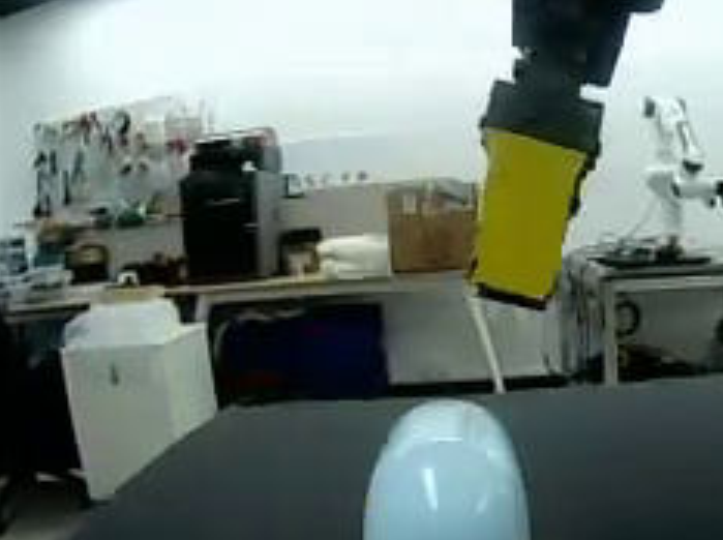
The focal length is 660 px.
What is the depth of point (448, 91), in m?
2.96
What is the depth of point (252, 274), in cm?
268.3
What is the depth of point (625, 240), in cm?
266.3
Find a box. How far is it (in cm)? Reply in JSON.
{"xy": [429, 215], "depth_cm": 247.6}
